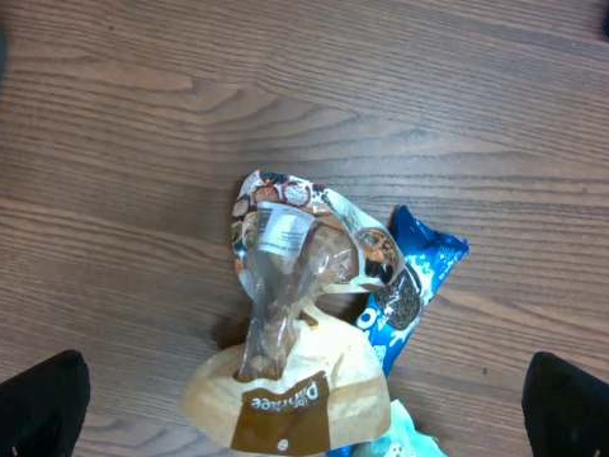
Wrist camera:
Operator: Estimate the distance from the fingertips to the snack packet at x=286, y=397.
(A) 36 centimetres (B) 21 centimetres
Robot: B
Operator: How far forward along the approach axis does the blue packet at x=434, y=249 sit relative to the gripper's fingertips?
(A) 38 centimetres (B) 19 centimetres
Robot: B
Operator: sideways offset the blue packet at x=434, y=249 vs gripper
(A) right by 10 centimetres (B) left by 10 centimetres
Robot: A
